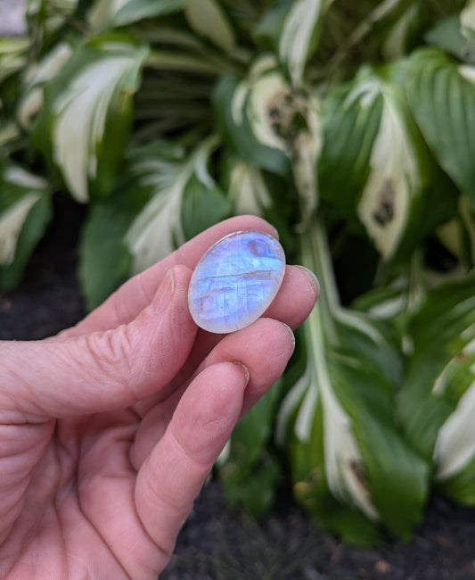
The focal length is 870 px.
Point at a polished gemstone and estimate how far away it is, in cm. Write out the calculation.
Position in the image: (236, 281)
Edges: (199, 326), (272, 236)
Span in the image = √((272 − 199)² + (326 − 236)²) = 116 px
True span ≈ 2.5 cm
Distance = focal length × true span / span in the image = 870 × 2.5 / 116 = 18.8 cm
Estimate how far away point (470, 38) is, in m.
0.273
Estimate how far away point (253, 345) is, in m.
0.181
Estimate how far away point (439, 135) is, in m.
0.254
